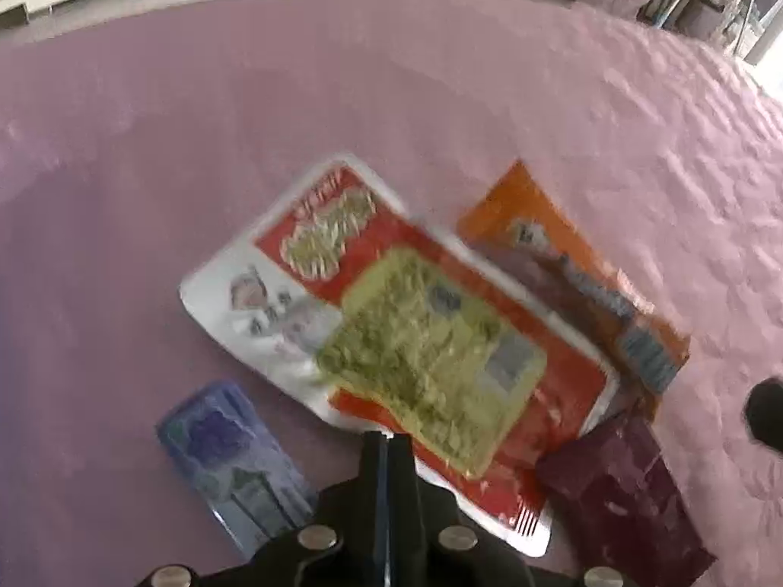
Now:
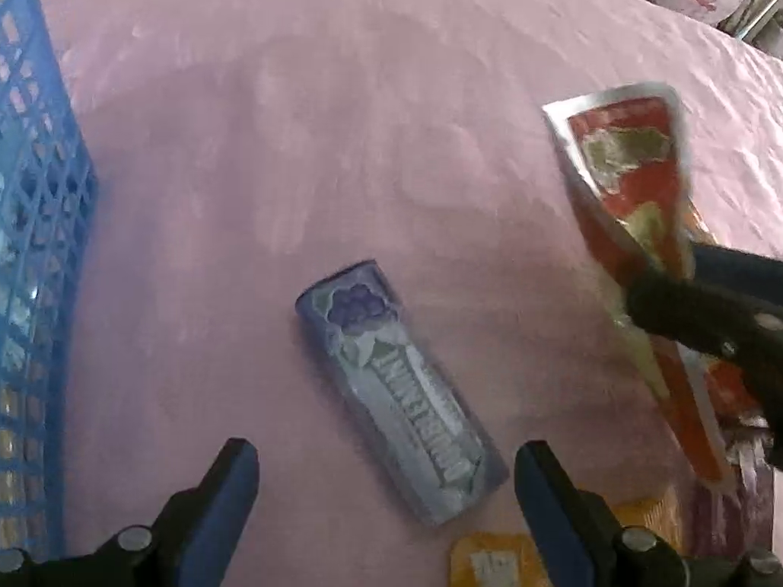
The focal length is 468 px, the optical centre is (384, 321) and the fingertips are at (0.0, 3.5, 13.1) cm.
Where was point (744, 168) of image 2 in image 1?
[667, 174]
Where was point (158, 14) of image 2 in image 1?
[28, 111]
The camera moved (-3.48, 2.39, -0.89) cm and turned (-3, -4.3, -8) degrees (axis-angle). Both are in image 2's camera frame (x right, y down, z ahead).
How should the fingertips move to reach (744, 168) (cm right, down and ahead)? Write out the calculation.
Same point in image 1: (667, 174)
Lens distortion: too large to triangulate
Depth by eye: about 20.9 cm
Right of the camera: about 21.8 cm
Down from the camera: about -9.3 cm
Offset = (right, down, depth) - fingertips = (21.8, -9.3, 20.9) - (0.0, 3.5, 13.1) = (21.8, -12.8, 7.8) cm
Would the fingertips close on that exact spot? no
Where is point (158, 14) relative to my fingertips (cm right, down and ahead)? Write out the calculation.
Same point in image 1: (28, 111)
Lens distortion: too large to triangulate
Depth by eye: about 19.2 cm
Right of the camera: about -12.4 cm
Down from the camera: about -16.8 cm
Offset = (right, down, depth) - fingertips = (-12.4, -16.8, 19.2) - (0.0, 3.5, 13.1) = (-12.4, -20.3, 6.1) cm
Would the fingertips close on that exact spot? no
